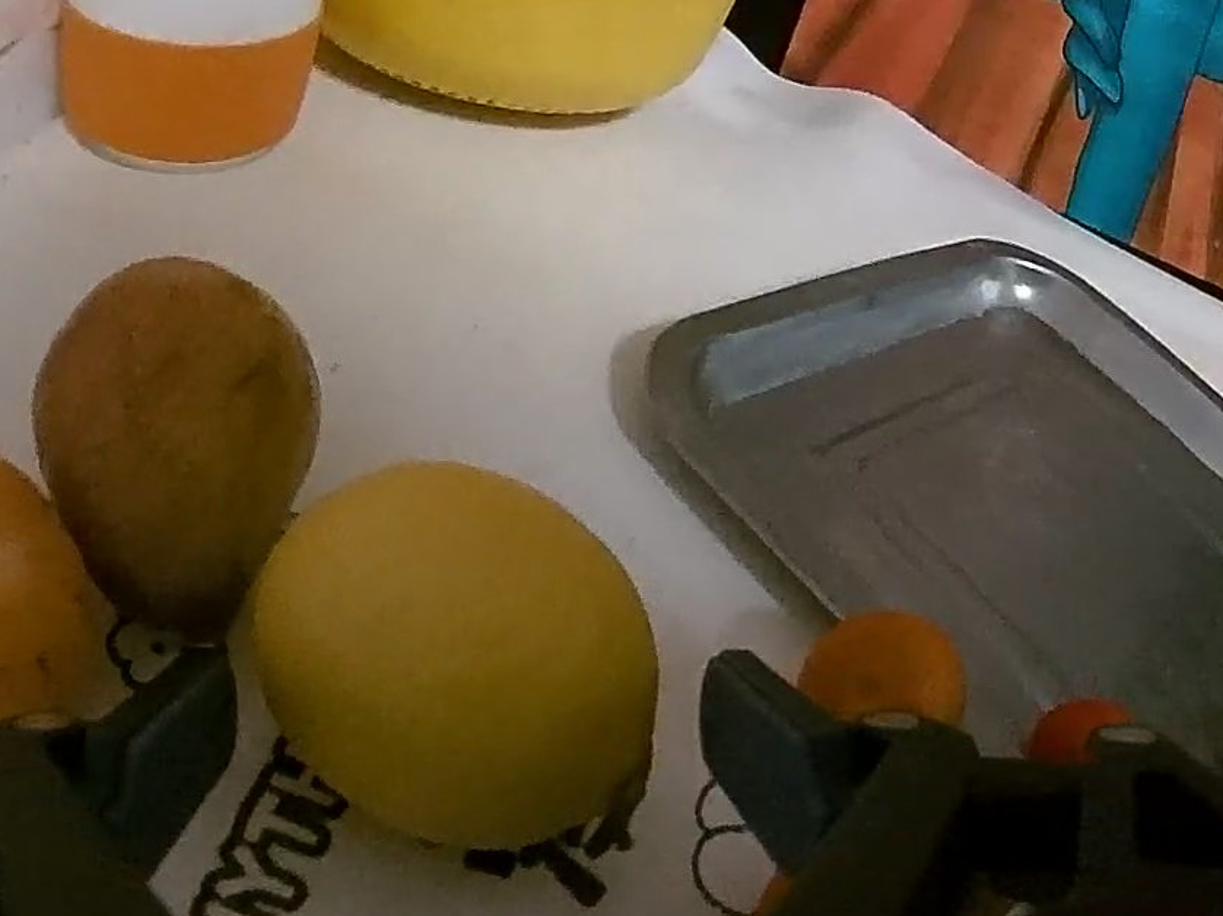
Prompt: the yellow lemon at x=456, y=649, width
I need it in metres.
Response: about 0.054 m

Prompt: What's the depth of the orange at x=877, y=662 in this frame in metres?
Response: about 0.181 m

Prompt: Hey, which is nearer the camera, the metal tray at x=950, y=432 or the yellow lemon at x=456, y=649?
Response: the yellow lemon

